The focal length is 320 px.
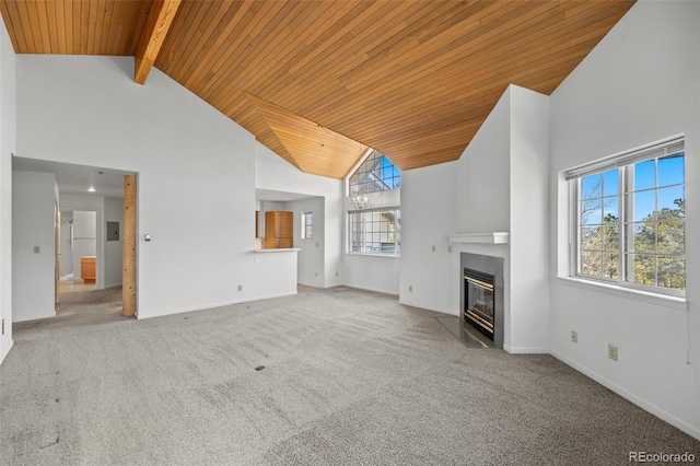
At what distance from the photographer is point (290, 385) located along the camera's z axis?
9.07ft

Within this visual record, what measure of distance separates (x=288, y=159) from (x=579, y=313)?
238 inches

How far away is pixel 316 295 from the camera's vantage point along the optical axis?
6965 millimetres

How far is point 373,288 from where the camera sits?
763 cm

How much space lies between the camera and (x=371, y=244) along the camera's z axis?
26.0 feet

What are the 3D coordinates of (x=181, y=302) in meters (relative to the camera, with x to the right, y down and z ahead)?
(-2.91, 1.20, 5.43)

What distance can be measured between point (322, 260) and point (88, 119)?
17.4 feet

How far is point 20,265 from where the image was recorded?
16.3ft

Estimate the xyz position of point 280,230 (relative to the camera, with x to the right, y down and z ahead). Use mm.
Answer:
(-1950, -77, 8844)

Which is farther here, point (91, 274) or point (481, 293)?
point (91, 274)

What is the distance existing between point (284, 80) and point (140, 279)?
3849 mm

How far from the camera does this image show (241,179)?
6.23 m

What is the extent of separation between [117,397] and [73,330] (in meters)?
2.64

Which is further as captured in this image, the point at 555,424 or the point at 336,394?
the point at 336,394

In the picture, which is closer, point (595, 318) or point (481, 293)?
point (595, 318)

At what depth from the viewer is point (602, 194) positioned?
3.07 m

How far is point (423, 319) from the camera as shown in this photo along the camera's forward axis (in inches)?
196

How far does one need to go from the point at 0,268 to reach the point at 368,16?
4.50 meters

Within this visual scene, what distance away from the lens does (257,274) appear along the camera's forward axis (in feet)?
21.2

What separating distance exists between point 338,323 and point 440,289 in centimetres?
197

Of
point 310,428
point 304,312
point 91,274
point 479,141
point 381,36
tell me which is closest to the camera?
point 310,428

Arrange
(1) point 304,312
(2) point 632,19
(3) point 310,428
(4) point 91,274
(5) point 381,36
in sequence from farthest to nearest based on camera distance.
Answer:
(4) point 91,274
(1) point 304,312
(5) point 381,36
(2) point 632,19
(3) point 310,428

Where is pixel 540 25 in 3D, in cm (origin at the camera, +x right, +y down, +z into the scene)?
(168, -183, 278)
